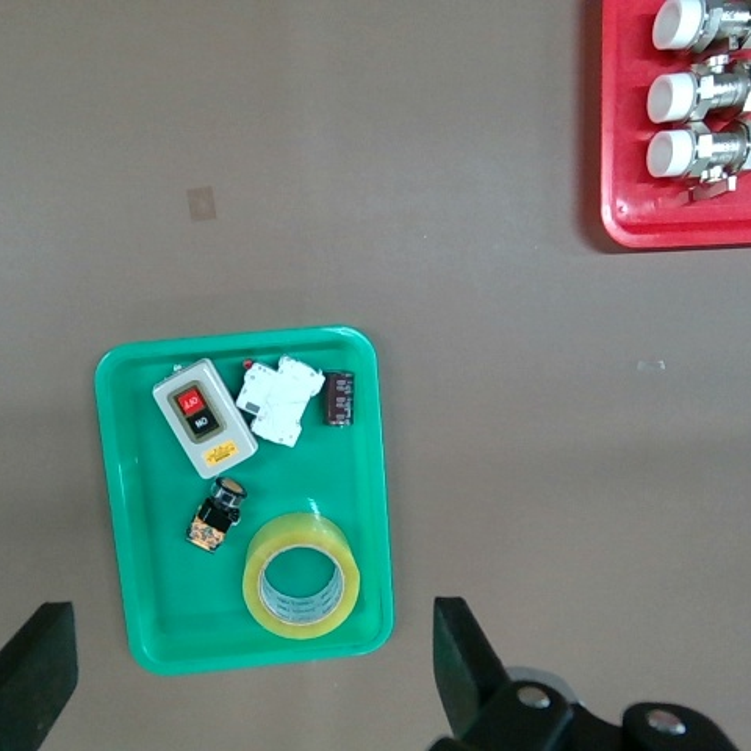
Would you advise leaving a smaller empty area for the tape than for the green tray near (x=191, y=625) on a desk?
yes

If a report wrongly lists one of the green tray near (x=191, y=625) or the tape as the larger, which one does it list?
the tape

